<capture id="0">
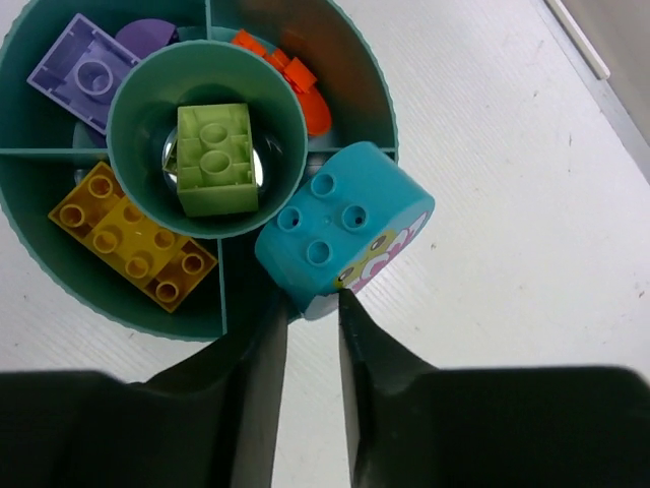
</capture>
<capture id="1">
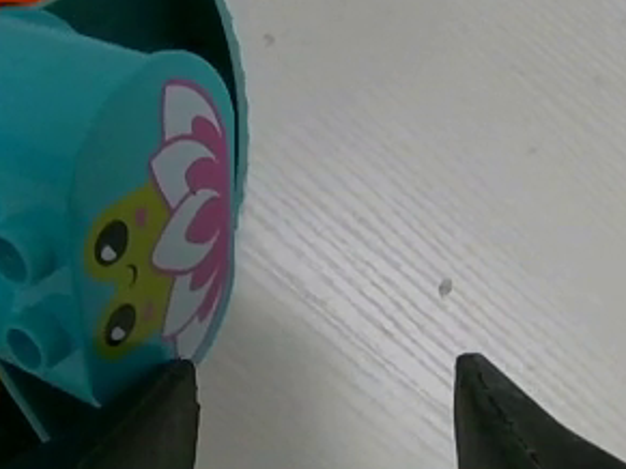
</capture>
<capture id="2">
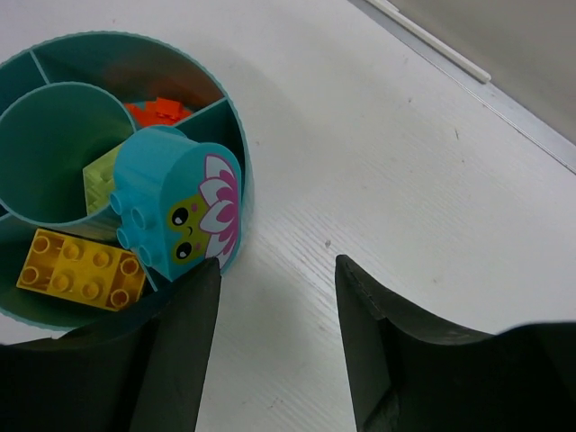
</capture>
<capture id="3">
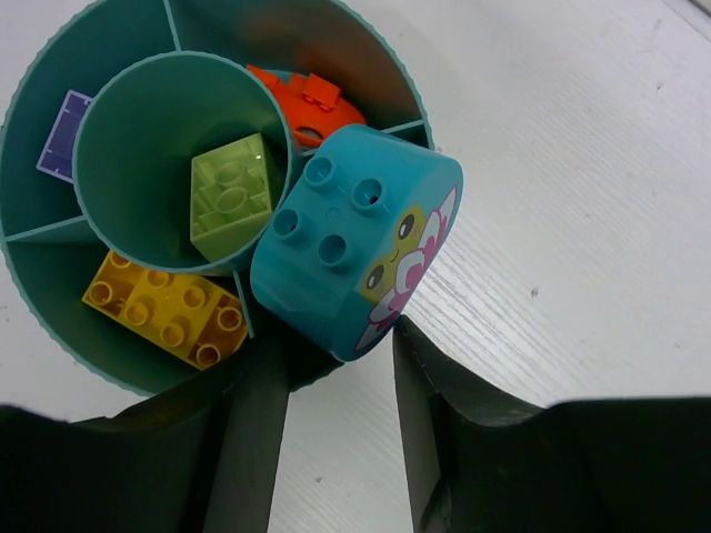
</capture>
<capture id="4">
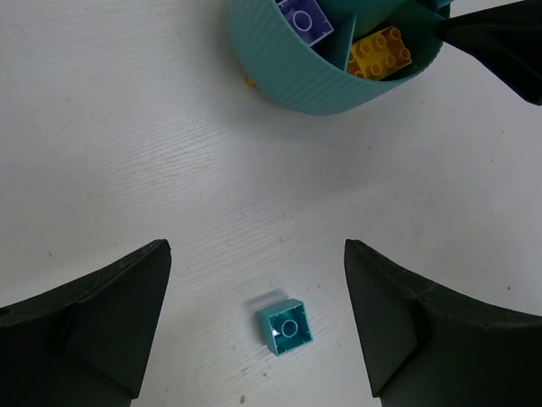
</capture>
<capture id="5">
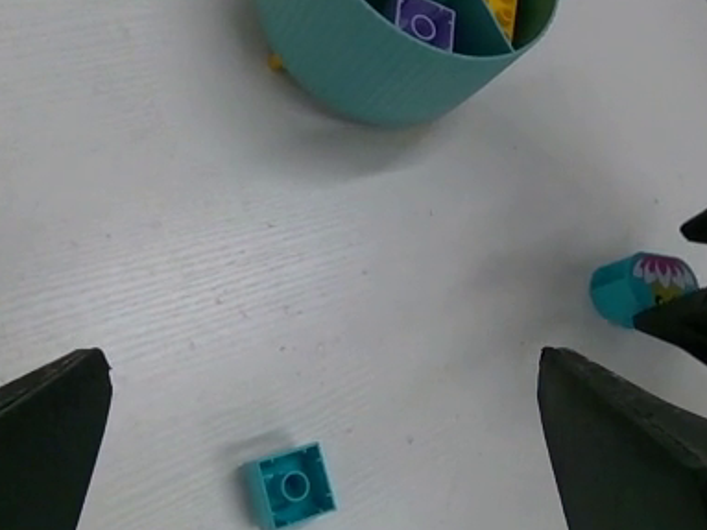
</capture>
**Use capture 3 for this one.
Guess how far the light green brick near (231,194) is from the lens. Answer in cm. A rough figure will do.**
Around 15 centimeters

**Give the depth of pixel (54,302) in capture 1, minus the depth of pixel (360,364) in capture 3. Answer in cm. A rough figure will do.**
-11 centimeters

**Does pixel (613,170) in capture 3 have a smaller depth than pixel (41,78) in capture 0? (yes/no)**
No

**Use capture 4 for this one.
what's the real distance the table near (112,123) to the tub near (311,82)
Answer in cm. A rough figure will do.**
Around 14 centimeters

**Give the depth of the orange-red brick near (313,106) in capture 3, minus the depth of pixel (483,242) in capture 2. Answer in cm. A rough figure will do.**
-8 centimeters

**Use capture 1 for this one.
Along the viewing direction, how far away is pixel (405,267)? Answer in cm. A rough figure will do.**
Around 26 centimeters

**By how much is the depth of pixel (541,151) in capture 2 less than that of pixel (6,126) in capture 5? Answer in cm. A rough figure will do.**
4 centimeters

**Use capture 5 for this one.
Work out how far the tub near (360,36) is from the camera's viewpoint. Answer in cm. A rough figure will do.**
Around 33 centimeters

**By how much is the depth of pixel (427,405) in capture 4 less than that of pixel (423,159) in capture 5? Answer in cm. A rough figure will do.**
35 centimeters

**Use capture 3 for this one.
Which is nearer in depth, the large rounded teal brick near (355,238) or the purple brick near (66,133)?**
The large rounded teal brick

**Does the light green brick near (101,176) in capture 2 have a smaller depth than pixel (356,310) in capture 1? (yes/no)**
Yes

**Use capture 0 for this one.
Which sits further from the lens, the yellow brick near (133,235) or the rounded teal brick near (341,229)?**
The yellow brick

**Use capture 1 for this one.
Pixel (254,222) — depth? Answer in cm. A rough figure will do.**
Around 26 centimeters

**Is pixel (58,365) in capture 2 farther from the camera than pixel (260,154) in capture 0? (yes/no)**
No

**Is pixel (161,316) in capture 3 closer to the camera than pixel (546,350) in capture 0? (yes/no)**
Yes

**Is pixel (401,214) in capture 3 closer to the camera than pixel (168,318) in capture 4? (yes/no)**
Yes

